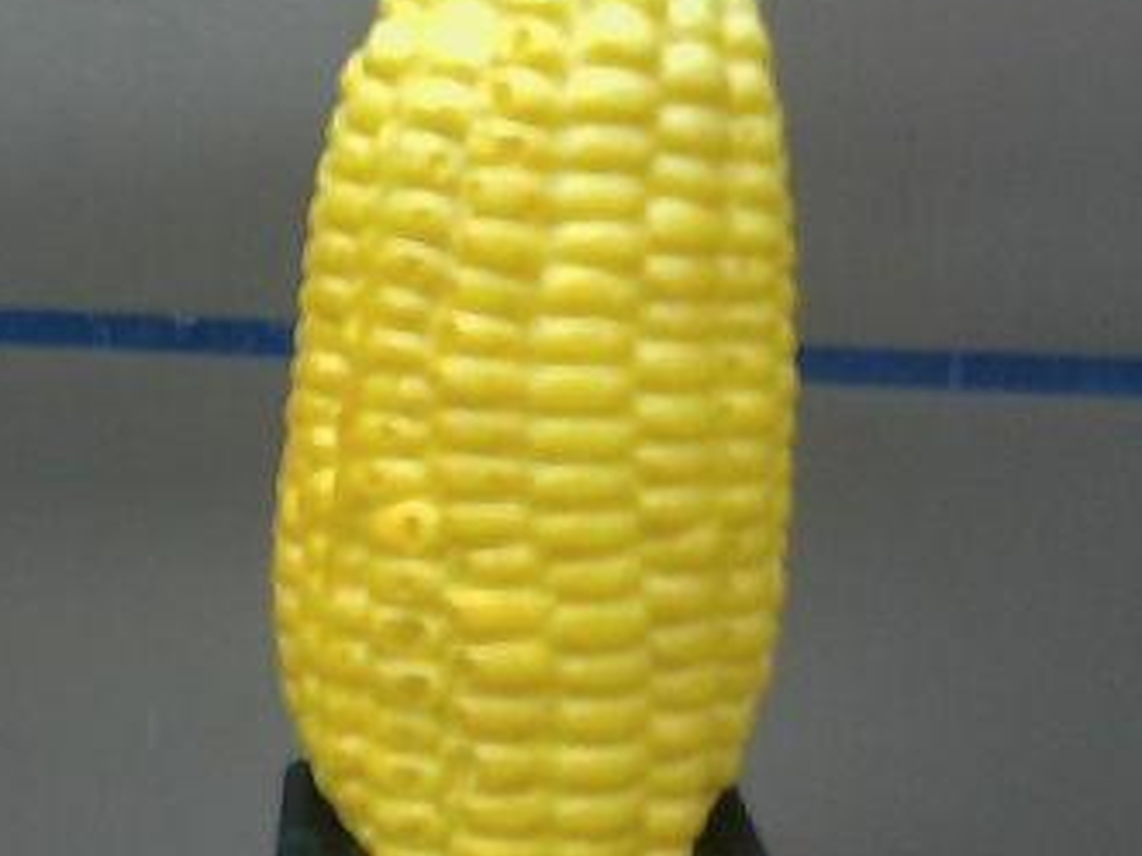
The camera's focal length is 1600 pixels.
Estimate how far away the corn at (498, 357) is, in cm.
14.2
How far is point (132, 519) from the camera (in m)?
0.395
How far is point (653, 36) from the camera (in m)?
0.132
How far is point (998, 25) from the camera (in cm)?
33.4
